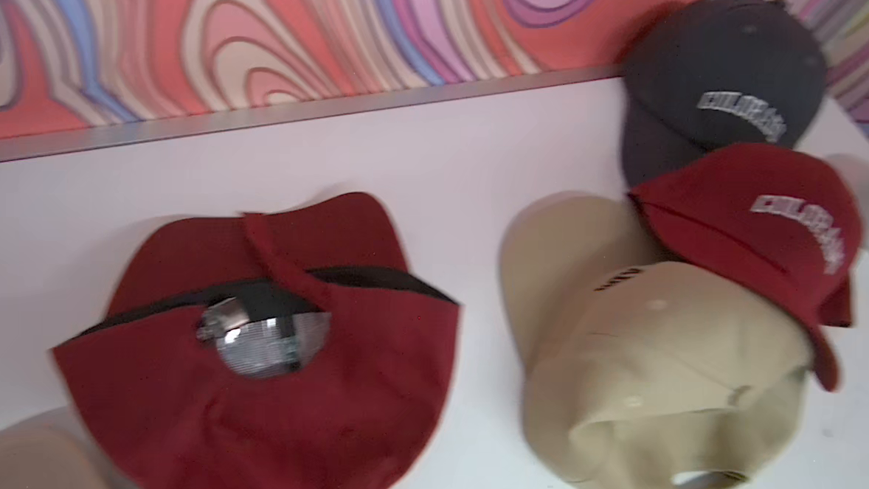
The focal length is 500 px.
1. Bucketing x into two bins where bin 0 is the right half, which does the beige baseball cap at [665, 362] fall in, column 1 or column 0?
column 0
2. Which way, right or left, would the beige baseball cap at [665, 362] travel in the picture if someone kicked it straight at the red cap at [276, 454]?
left
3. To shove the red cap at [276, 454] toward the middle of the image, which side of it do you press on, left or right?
left
